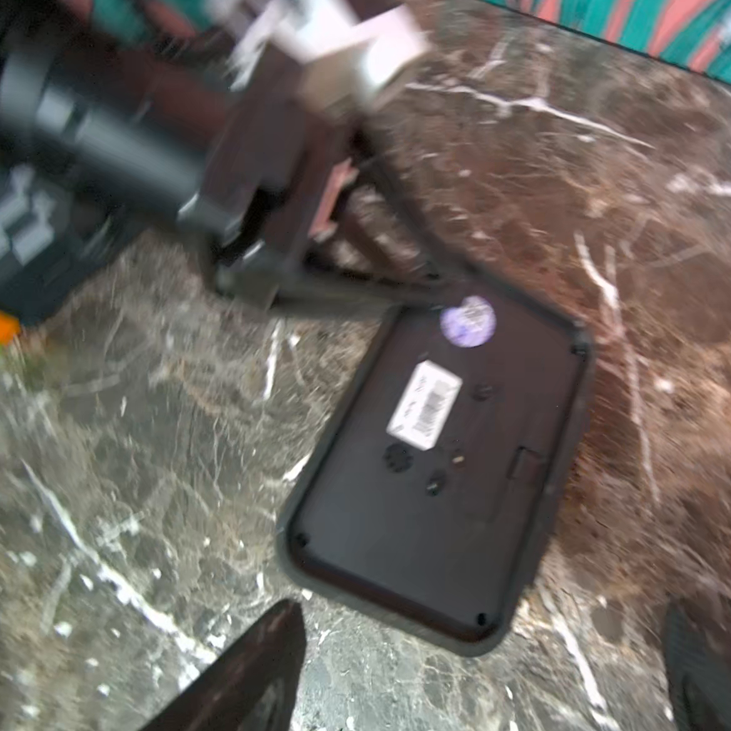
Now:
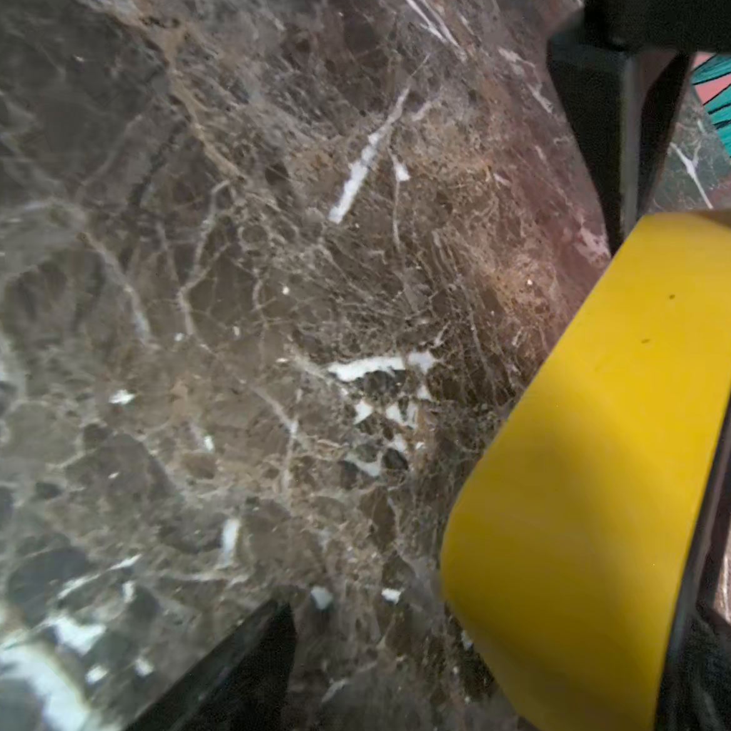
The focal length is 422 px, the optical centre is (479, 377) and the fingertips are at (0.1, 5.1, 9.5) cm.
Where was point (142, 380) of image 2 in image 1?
[211, 530]
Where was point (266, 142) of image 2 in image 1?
[228, 383]
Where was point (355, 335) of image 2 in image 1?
[292, 451]
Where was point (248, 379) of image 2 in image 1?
[249, 505]
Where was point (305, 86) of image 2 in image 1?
[236, 337]
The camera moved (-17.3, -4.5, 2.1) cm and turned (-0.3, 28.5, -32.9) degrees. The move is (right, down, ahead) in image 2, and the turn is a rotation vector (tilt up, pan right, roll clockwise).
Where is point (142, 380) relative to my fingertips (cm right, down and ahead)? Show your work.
In image 1: (211, 530)
Lens distortion: small
Without the rotation = (211, 530) rotated by (0.3, -28.5, 32.9) degrees = (-369, 250)
Parallax in x = -369 - 142 = -511 px
Pixels from centre = -369 - 479 = -848 px
Depth = (focal length * move right - pixels from centre * move ahead) / parallax = (422 * (-17.3) - (-848) * 2.1) / (-511) = (-7300.6 - (-1780.8)) / (-511) = -5519.8 / (-511) = 10.8 cm
Right of the camera = (x - centre x) * depth / focal length = (142 - 479) * 10.8 / 422 = -8.6 cm
Down from the camera = (y - centre y) * depth / focal length = (380 - 377) * 10.8 / 422 = 0.1 cm
From the fingertips = (right, down, depth) - fingertips = (-8.6, 0.1, 10.8) - (0.1, 5.1, 9.5) = (-8.7, -5.0, 1.3) cm
Between the fingers? no
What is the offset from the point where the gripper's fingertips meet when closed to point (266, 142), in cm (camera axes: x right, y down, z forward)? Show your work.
In image 1: (228, 383)
Lens distortion: small
Without the rotation = (228, 383) rotated by (0.3, -28.5, 32.9) degrees = (-134, 75)
Parallax in x = -134 - 266 = -400 px
Pixels from centre = -134 - 479 = -613 px
Depth = (focal length * move right - pixels from centre * move ahead) / parallax = (422 * (-17.3) - (-613) * 2.1) / (-400) = (-7300.6 - (-1287.3)) / (-400) = -6013.3 / (-400) = 15.0 cm
Right of the camera: about -7.6 cm
Down from the camera: about -7.8 cm
From the fingertips = (right, down, depth) - fingertips = (-7.6, -7.8, 15.0) - (0.1, 5.1, 9.5) = (-7.7, -12.9, 5.5) cm
Between the fingers? no
